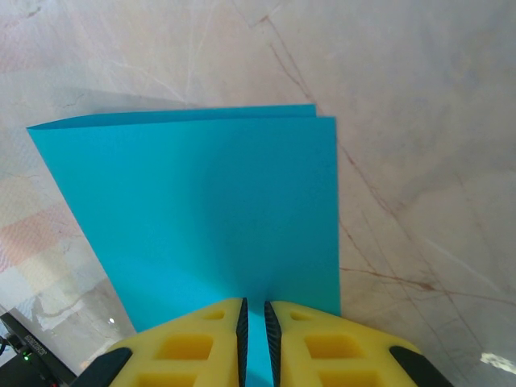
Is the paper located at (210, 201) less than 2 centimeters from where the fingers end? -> No.
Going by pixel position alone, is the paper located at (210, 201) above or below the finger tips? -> Above.
